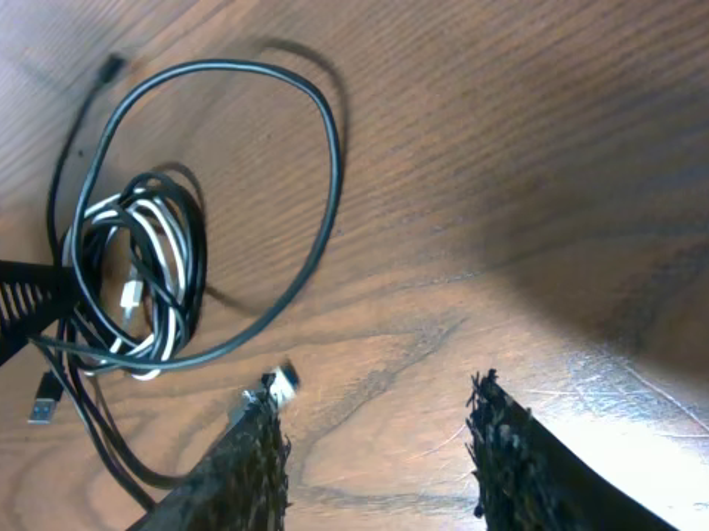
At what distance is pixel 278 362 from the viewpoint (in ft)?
0.721

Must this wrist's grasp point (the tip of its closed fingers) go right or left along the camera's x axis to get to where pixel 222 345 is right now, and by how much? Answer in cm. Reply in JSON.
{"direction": "left", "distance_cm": 6.7}

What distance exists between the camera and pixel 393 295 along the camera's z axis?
0.187 metres

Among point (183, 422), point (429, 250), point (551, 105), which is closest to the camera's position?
point (551, 105)

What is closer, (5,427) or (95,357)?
(95,357)

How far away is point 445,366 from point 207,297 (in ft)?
0.439

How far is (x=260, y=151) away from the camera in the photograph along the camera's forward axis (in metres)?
0.230

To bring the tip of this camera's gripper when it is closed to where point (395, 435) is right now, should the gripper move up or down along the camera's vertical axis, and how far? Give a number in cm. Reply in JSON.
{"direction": "down", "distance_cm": 3.1}

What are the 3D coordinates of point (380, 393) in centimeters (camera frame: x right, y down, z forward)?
(1.0, 5.0, 18.9)

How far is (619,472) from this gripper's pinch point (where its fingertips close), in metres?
0.094

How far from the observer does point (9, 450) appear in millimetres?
380

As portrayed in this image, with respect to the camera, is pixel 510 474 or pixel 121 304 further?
pixel 121 304

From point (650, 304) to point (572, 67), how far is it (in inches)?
3.10

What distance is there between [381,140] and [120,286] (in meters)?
0.196

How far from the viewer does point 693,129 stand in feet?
0.436

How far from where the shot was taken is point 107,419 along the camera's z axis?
300 mm

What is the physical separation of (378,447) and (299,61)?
172 millimetres

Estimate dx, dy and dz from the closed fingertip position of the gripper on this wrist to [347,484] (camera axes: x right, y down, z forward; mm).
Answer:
(-4, 55, 101)

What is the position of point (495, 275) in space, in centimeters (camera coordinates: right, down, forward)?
(4.9, 0.3, 16.4)

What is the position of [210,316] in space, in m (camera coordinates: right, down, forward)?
(-0.074, 0.026, 0.248)

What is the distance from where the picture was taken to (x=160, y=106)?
27.9 centimetres

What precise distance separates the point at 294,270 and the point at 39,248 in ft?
0.835

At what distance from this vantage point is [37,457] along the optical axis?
0.353 m

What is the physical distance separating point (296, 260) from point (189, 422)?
112mm

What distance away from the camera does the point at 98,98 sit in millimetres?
319

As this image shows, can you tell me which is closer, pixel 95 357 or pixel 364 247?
pixel 364 247

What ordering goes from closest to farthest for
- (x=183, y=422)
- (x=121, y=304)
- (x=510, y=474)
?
1. (x=510, y=474)
2. (x=183, y=422)
3. (x=121, y=304)
